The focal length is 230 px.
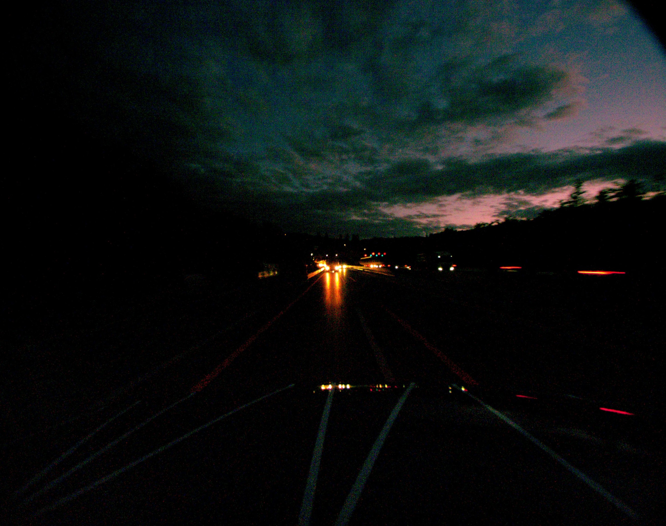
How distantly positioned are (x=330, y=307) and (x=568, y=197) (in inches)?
2415

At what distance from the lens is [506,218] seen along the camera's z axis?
207 feet

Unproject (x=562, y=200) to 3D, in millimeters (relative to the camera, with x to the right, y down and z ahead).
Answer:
(46356, -13285, 47463)

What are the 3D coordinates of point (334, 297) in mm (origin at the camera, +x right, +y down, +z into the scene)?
(17, 1582, 11817)

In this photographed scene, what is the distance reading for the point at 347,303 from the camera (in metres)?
9.83

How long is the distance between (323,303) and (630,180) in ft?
185

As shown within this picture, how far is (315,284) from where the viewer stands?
18862 mm

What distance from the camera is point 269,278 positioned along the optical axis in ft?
100

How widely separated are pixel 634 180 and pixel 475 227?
35.5 m

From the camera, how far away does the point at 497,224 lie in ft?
226

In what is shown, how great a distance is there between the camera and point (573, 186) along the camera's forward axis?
145 feet

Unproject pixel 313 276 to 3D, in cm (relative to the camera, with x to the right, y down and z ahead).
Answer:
(-266, 144, 2938)

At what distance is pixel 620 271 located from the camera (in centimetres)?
1752

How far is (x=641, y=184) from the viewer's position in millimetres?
34155

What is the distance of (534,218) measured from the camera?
2253 inches
